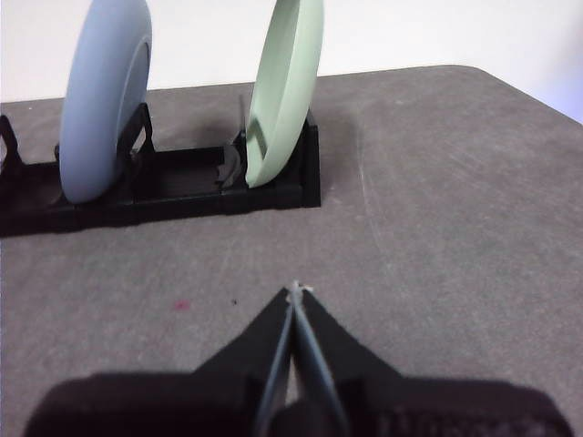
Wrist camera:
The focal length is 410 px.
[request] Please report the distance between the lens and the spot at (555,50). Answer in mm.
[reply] 759
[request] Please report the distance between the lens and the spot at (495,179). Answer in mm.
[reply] 410
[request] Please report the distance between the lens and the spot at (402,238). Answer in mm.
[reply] 341
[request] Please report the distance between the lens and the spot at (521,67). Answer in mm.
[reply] 770
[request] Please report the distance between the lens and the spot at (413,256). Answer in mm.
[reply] 321
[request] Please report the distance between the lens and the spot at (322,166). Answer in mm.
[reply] 454
